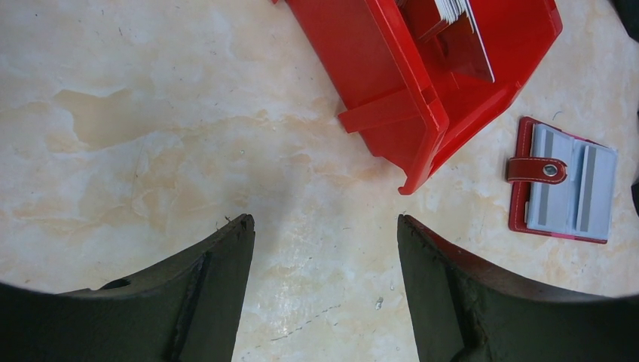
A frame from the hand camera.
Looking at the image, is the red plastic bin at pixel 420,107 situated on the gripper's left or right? That's right.
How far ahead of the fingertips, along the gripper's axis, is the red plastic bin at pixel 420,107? Approximately 0.041 m.
